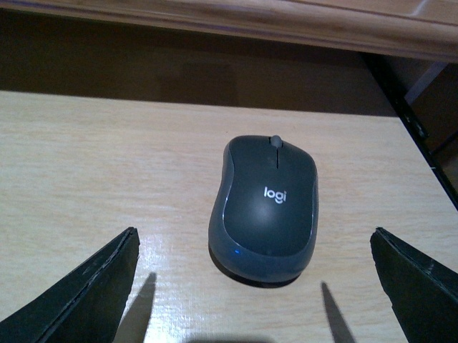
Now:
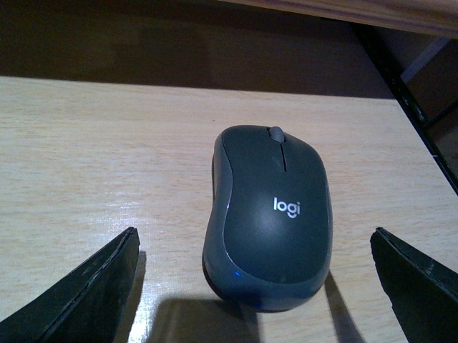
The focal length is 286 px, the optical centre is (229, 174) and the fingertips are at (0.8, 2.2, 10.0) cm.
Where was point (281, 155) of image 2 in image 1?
[276, 156]
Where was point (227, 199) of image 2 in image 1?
[228, 189]
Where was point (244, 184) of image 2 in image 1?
[242, 177]
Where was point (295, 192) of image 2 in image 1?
[283, 184]
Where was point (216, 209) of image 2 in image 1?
[219, 197]
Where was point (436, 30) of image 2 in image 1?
[429, 55]
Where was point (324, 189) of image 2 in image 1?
[312, 184]
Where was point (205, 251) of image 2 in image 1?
[209, 233]
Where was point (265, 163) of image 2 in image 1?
[261, 161]
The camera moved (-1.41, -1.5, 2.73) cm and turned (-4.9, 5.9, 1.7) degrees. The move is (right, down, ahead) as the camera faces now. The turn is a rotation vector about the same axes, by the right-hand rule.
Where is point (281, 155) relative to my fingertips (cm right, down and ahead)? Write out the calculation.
In image 1: (276, 156)
Lens distortion: small
With the camera's turn undone = (276, 156) rotated by (4.9, -5.9, -1.7) degrees = (246, 131)
Disparity in x = 246 - 281 = -35 px
Pixels from centre = 246 - 229 = 17 px
Depth = (focal length * move right - pixels from centre * move ahead) / disparity = (286 * (-1.41) - 17 * 2.73) / (-35) = (-403.26 - 46.41) / (-35) = -449.67 / (-35) = 12.8 cm
Right of the camera = (x - centre x) * depth / focal length = (281 - 229) * 12.8 / 286 = 2.3 cm
Down from the camera = (y - centre y) * depth / focal length = (155 - 174) * 12.8 / 286 = -0.9 cm
From the fingertips = (right, down, depth) - fingertips = (2.3, -0.9, 12.8) - (0.8, 2.2, 10.0) = (1.5, -3.1, 2.8) cm
Would the fingertips close on that exact spot? no
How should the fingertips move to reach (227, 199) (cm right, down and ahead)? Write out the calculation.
In image 1: (228, 189)
Lens distortion: small
With the camera's turn undone = (228, 189) rotated by (4.9, -5.9, -1.7) degrees = (199, 165)
Disparity in y = 165 - 199 = -34 px
Pixels from centre = 165 - 174 = -9 px
Depth = (focal length * move down - pixels from centre * move ahead) / disparity = (286 * (-1.5) - (-9) * 2.73) / (-34) = (-429 - (-24.57)) / (-34) = -404.43 / (-34) = 11.9 cm
Right of the camera = (x - centre x) * depth / focal length = (227 - 229) * 11.9 / 286 = -0.1 cm
Down from the camera = (y - centre y) * depth / focal length = (199 - 174) * 11.9 / 286 = 1.0 cm
From the fingertips = (right, down, depth) - fingertips = (-0.1, 1.0, 11.9) - (0.8, 2.2, 10.0) = (-0.9, -1.2, 1.9) cm
Would the fingertips close on that exact spot? no
